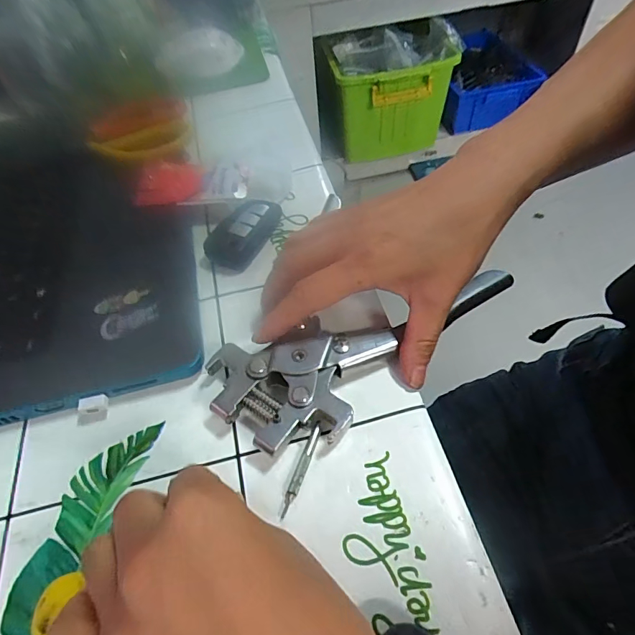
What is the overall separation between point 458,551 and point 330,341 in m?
0.12

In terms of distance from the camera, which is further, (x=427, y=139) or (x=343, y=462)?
(x=427, y=139)

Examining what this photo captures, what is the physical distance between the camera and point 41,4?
44.8 centimetres

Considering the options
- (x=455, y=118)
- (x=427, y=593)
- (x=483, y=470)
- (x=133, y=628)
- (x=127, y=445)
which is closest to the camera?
(x=133, y=628)

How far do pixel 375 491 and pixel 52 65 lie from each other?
21.34 inches

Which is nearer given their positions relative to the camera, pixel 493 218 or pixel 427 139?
pixel 493 218

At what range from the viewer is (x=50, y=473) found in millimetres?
235

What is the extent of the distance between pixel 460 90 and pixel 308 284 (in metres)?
1.41

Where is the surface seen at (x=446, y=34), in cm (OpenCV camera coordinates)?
(35.5, -77.9, 119.6)

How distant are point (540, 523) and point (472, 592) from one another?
0.482 ft

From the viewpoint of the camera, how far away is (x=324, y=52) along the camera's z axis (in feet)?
3.94

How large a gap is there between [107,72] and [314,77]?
85.4cm

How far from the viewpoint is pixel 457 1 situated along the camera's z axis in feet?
3.78

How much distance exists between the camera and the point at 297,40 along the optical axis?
1.12 metres

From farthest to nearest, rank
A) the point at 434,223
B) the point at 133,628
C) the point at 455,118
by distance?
1. the point at 455,118
2. the point at 434,223
3. the point at 133,628

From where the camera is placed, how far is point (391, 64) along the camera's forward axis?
1.22 m

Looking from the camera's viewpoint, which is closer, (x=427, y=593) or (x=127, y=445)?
(x=427, y=593)

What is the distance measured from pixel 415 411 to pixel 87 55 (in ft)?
1.74

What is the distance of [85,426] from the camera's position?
0.25 meters

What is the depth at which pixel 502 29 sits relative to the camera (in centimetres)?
164.1

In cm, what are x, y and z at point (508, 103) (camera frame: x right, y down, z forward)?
(60.9, -68.0, 138.1)

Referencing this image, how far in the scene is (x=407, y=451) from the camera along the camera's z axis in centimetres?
22.5

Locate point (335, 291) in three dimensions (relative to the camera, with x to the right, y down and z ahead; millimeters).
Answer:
(9, -13, 227)
